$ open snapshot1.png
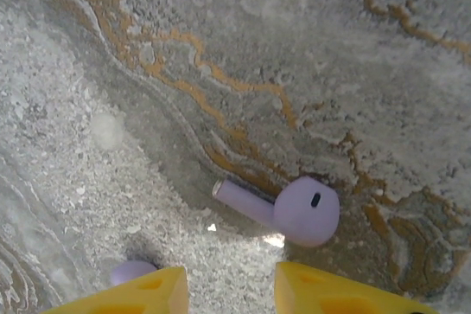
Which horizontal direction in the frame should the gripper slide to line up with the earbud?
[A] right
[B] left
B
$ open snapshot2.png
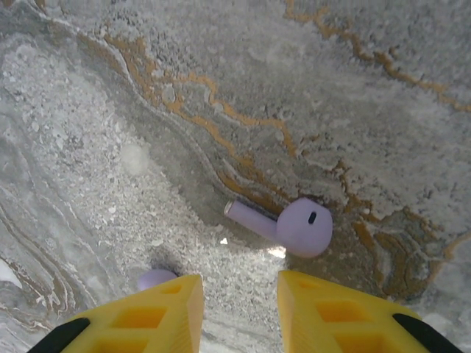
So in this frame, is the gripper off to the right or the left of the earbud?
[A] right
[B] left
A
